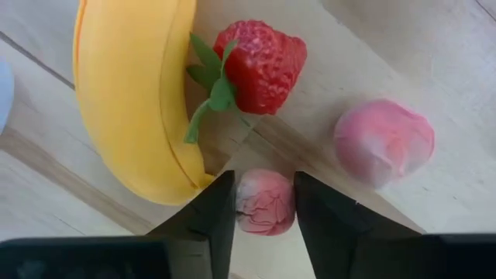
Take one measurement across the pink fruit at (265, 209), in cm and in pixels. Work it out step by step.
Physical size ≈ 2.6 cm
Edges: (265, 169), (265, 235)
Apparent size = 235 − 169 = 66 px
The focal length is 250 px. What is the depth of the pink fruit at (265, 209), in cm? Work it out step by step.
Distance from the camera = focal length × physical size ÷ apparent size = 250 × 2.6 ÷ 66 = 9.8 cm
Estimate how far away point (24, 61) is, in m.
0.11
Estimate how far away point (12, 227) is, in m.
0.13
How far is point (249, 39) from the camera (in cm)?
7.4
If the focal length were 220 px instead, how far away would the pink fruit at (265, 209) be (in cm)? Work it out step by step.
Distance from the camera = focal length × physical size ÷ apparent size = 220 × 2.6 ÷ 66 = 8.7 cm
